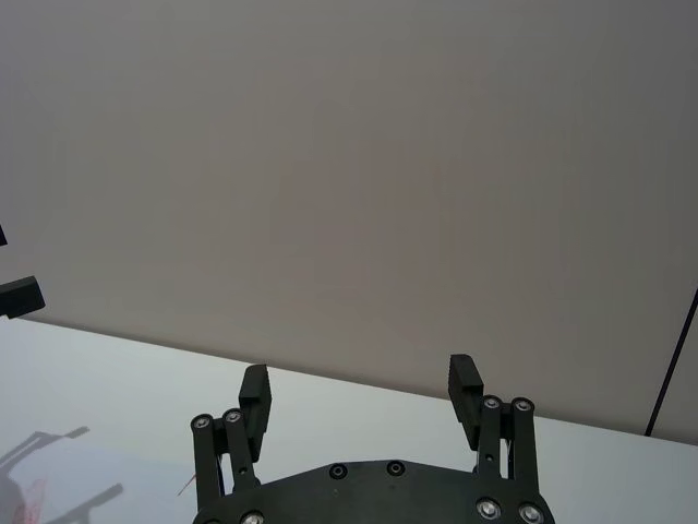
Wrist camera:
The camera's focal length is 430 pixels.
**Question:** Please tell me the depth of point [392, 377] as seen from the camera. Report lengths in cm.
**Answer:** 46.8

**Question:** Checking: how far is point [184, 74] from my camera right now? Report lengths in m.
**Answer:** 0.399

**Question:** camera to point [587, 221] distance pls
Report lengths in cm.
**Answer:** 37.7

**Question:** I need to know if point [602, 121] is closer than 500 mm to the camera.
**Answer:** Yes

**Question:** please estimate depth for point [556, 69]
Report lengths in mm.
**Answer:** 341

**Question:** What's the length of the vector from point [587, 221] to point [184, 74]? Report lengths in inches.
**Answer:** 15.4

